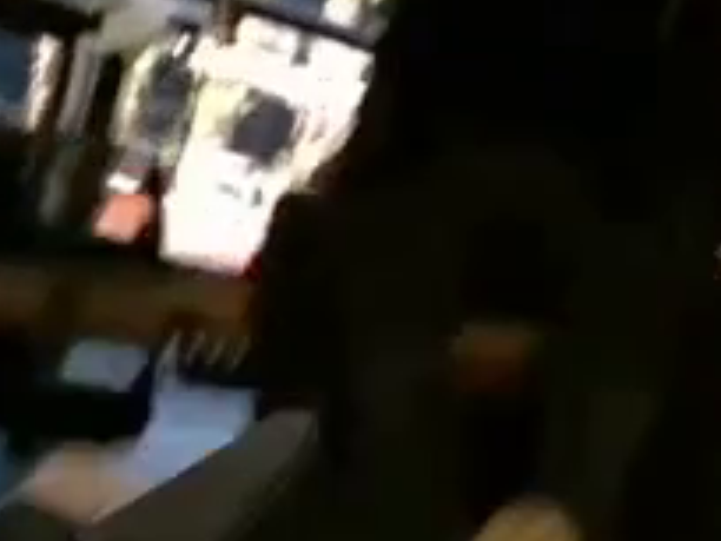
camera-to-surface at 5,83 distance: 334.4 cm
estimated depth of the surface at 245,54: 342.2 cm
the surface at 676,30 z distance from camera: 18.2 cm
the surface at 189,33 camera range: 343.2 cm
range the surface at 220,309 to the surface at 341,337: 3.1 cm
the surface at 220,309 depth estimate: 19.0 cm
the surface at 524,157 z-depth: 19.1 cm
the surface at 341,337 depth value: 16.6 cm
